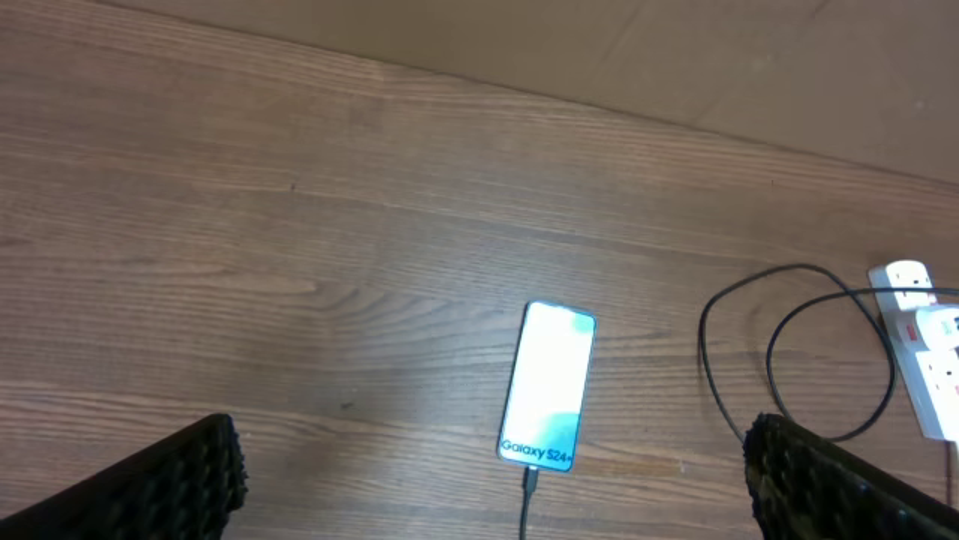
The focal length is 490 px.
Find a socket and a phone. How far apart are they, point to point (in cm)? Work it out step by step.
Socket: at (926, 366), depth ≈ 55.6 cm
Phone: at (555, 353), depth ≈ 49.3 cm
Offset in the image plane ≈ 44.0 cm
Depth offset = 55.6 - 49.3 = 6.3 cm
Distance = √(offset in the image plane² + depth offset²) = √(44.0² + 6.3²) = 44.4 cm
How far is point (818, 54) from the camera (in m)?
0.470
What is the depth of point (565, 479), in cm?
47.6
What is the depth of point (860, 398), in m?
0.562
